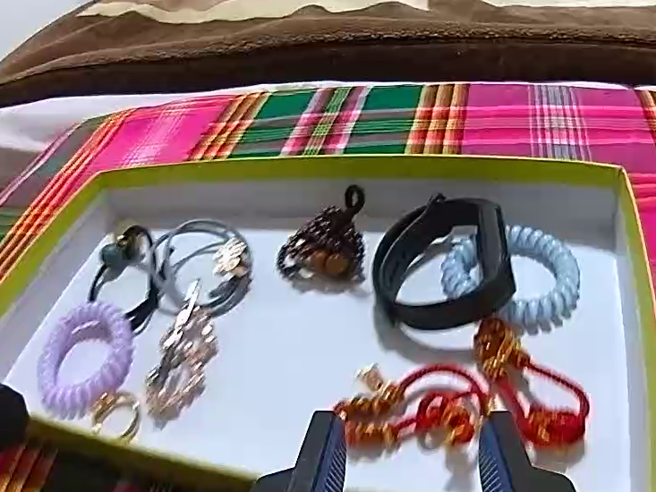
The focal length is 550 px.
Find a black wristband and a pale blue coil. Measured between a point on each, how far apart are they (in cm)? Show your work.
Black wristband: pixel (413, 233), depth ~ 22.7 cm
Pale blue coil: pixel (538, 245), depth ~ 22.6 cm
Gap across the image ~ 5.2 cm
Depth gap = 22.7 - 22.6 = 0.1 cm
Distance = sqrt(gap across the image**2 + depth gap**2) = sqrt(5.2**2 + 0.1**2) = 5.2 cm
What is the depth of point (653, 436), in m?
0.139
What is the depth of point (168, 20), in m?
0.700
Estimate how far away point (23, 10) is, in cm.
126.3
